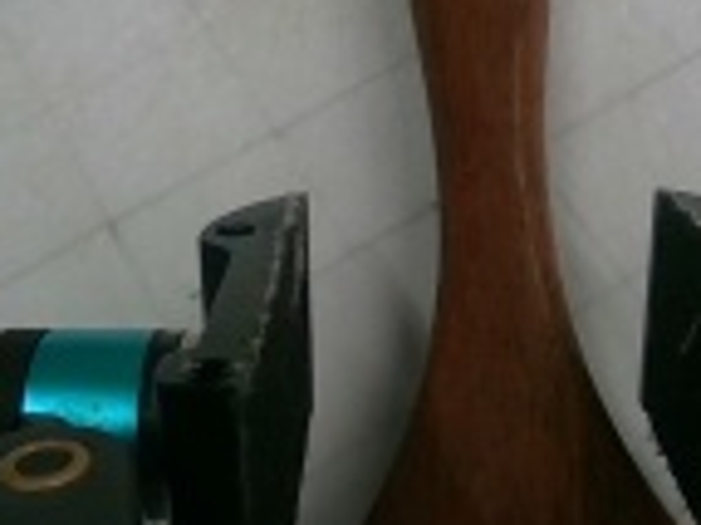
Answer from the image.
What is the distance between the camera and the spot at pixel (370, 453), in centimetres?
11.5cm.
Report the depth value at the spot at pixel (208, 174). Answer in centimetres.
13.1cm.
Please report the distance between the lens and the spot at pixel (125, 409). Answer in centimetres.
7.2cm.
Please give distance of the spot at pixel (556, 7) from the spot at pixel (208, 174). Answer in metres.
0.049m.
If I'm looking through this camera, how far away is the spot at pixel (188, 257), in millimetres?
127mm.
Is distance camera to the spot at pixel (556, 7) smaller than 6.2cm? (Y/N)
N.
